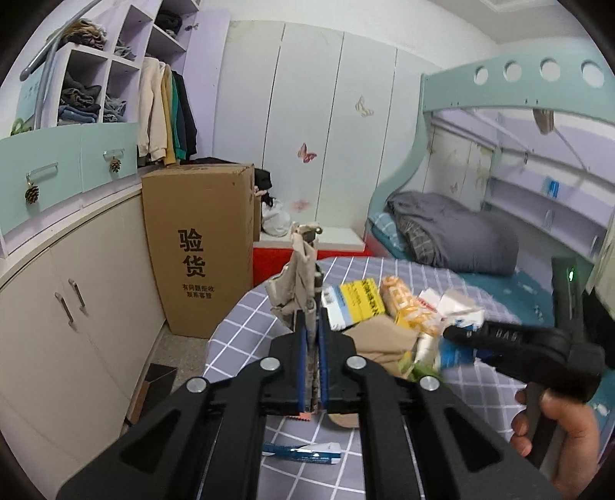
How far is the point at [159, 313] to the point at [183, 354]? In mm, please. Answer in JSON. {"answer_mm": 243}
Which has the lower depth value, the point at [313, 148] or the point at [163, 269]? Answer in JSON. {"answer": "point at [163, 269]"}
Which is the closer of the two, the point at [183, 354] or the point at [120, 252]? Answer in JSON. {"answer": "point at [120, 252]"}
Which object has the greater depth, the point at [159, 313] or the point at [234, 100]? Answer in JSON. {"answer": "point at [234, 100]"}
